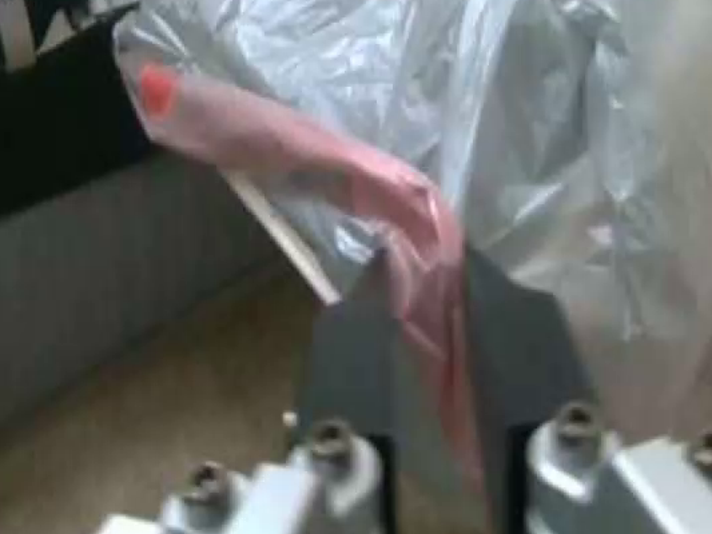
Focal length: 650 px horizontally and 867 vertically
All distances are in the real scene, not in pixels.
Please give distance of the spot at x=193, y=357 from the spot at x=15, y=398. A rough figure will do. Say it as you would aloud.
nineteen centimetres

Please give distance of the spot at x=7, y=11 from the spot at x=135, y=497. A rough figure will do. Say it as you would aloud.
forty-six centimetres

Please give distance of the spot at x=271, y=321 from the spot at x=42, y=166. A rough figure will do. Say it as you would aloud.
thirty-one centimetres

